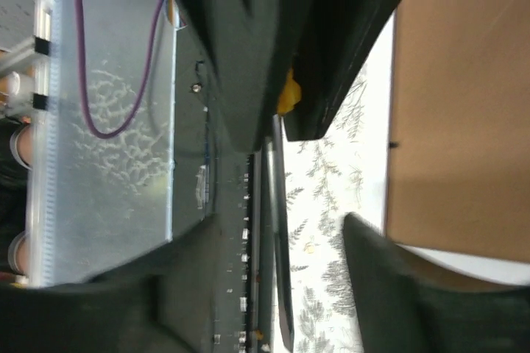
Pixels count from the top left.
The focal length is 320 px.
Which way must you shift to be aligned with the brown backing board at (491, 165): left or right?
I'd say right.
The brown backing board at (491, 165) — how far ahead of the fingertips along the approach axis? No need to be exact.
5 centimeters ahead.
